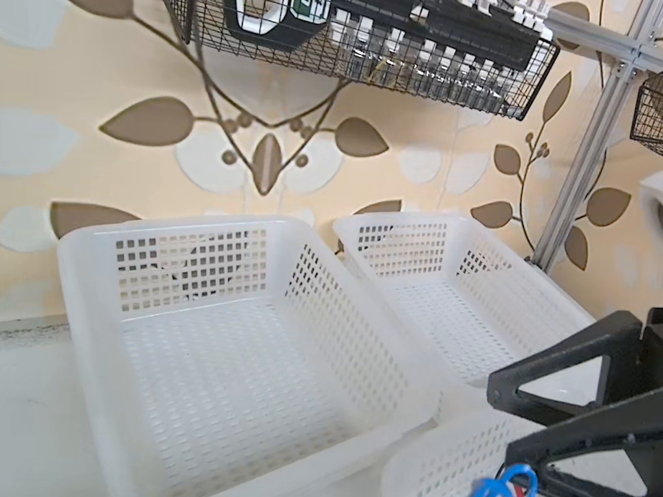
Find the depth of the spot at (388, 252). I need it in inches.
29.5
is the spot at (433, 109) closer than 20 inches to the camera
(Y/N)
N
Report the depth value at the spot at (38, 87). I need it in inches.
20.4
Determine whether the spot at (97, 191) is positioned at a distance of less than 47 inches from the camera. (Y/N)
Y
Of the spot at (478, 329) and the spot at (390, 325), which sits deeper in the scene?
spot at (478, 329)
